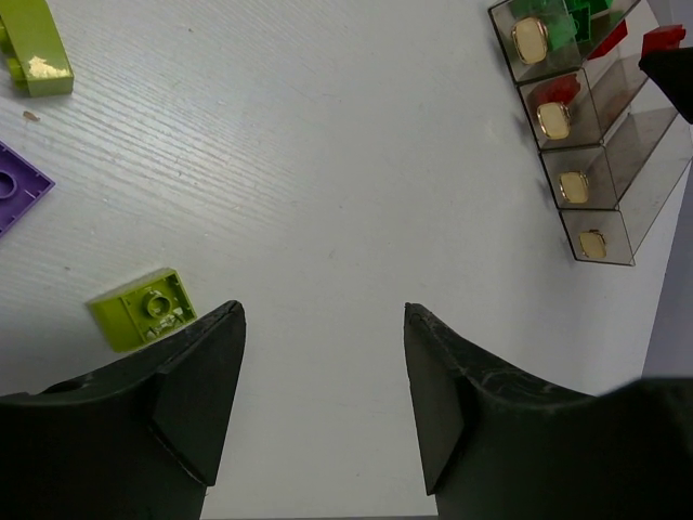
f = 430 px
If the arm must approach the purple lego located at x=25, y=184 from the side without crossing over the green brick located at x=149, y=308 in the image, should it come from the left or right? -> left
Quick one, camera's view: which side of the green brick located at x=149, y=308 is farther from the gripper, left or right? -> left
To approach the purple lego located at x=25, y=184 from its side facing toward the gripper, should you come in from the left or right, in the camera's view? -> right
